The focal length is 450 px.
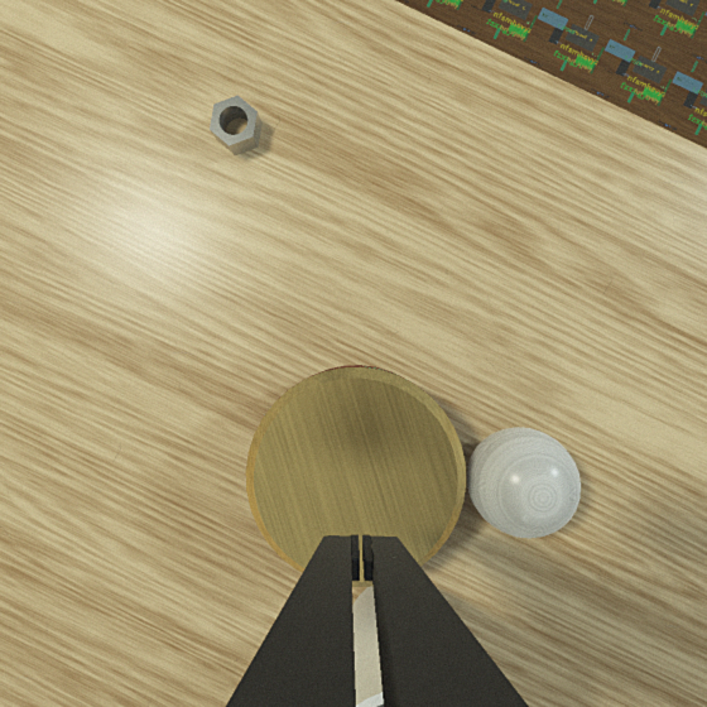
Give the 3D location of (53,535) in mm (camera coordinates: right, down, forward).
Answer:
(-138, 84, 205)

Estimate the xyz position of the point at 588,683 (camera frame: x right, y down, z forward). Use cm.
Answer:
(10.6, 14.9, 20.1)

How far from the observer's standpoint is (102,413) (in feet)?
0.670

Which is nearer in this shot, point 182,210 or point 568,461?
point 568,461

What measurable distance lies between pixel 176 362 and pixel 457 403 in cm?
13.0

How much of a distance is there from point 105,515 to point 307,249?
0.153 metres

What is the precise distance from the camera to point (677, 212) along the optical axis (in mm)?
200

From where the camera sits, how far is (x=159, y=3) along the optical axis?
20.3cm

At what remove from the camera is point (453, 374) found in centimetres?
20.2

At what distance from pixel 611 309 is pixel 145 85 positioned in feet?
0.771

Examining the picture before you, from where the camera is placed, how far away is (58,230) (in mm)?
204

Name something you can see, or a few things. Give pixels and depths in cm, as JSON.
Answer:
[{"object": "nut", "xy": [234, 112], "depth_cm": 19.8}, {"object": "ball", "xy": [523, 482], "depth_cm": 16.0}, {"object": "can", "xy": [355, 466], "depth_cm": 16.7}]

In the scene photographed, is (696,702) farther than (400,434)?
Yes

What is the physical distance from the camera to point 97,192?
204 mm

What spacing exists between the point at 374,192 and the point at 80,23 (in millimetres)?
156

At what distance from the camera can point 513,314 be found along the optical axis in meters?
0.201

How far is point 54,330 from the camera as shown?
8.05 inches
